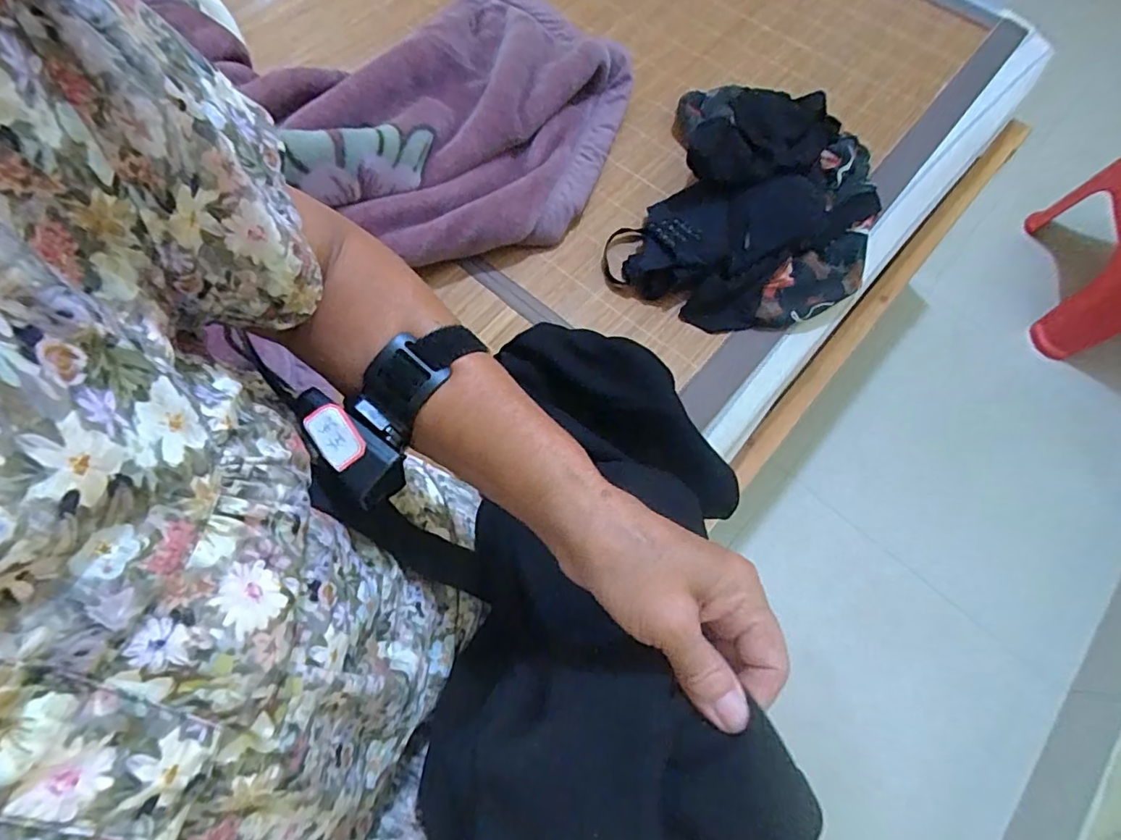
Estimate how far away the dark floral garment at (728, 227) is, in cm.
66.9
